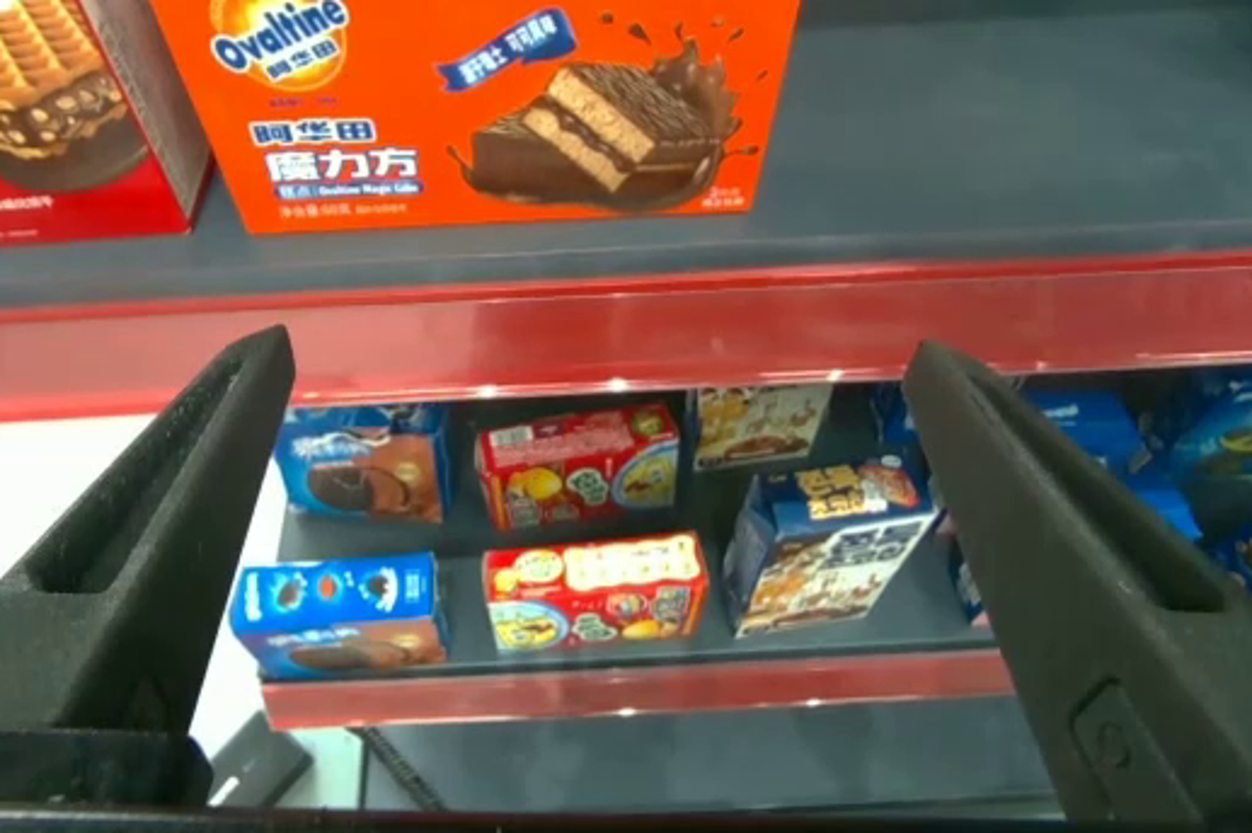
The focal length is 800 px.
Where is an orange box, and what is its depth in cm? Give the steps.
Location: (451, 93)
Edge pixels: (192, 96), (778, 96)
Span in pixels = 778 - 192 = 586 px
Real span ≈ 17.2 cm
Distance = focal length * real span / span in pixels = 800 * 17.2 / 586 = 23.5 cm
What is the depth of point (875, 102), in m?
0.31
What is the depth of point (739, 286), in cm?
26.0
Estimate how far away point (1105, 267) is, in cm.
26.2
